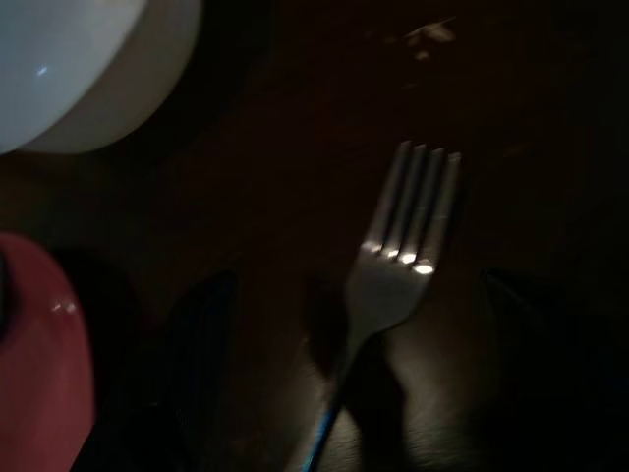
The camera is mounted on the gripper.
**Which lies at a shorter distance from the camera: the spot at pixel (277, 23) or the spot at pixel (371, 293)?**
The spot at pixel (371, 293)

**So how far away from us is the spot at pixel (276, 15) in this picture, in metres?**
0.167 meters

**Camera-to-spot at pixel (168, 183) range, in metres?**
0.174 meters

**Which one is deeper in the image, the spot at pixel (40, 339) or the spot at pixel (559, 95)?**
The spot at pixel (40, 339)

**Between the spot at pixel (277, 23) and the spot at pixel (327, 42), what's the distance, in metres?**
0.028 meters

